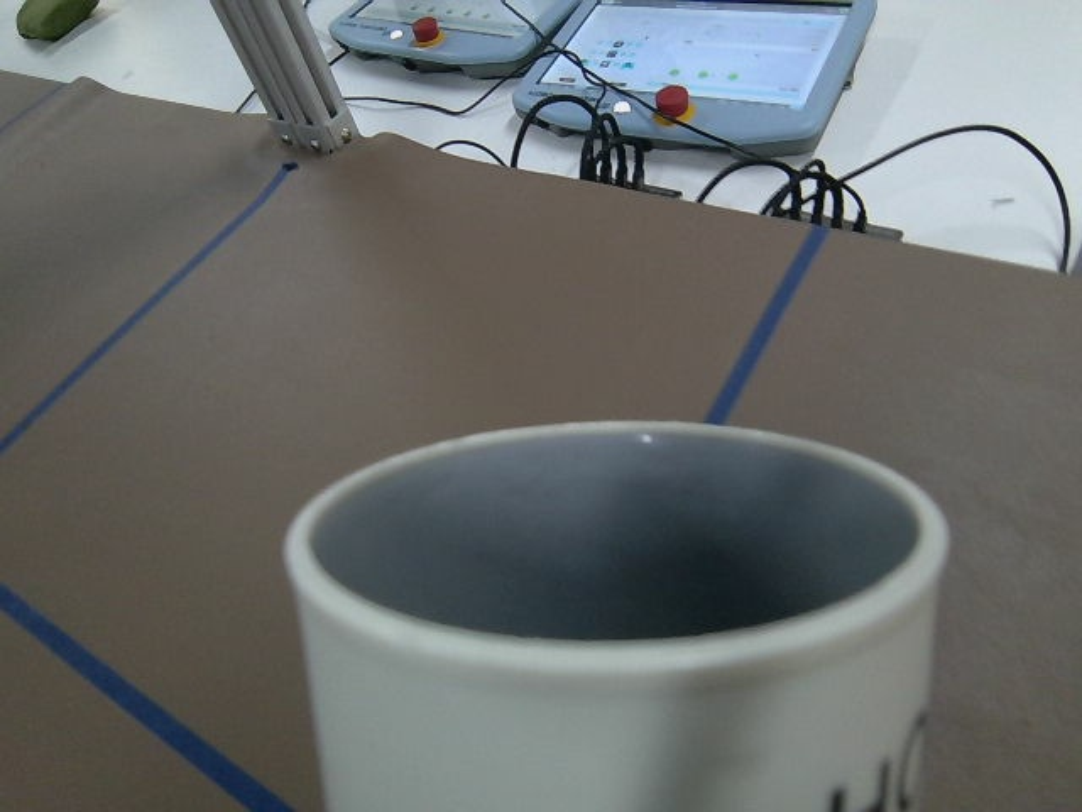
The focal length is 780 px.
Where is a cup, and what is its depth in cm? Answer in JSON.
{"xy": [577, 616], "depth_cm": 14.7}
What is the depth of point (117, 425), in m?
0.479
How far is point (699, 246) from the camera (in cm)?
47.2
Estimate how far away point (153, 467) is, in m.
0.450
